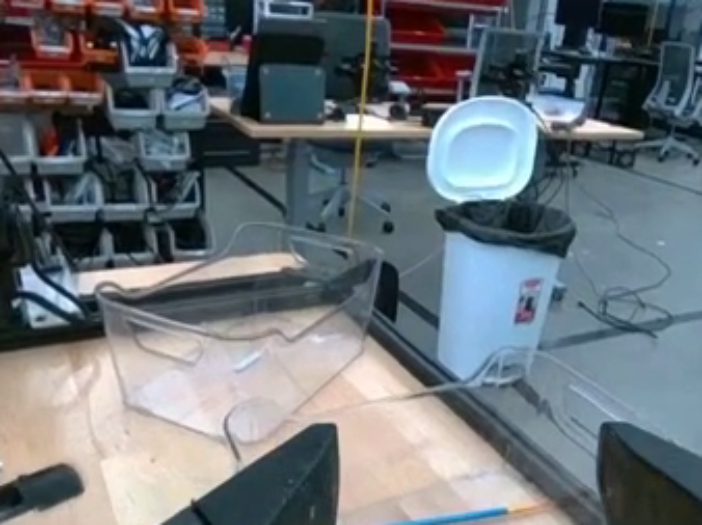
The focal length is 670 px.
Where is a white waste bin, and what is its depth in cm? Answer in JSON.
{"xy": [507, 237], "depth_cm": 209.0}
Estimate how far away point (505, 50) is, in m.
3.715
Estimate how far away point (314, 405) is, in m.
0.621
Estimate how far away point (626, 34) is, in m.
5.434
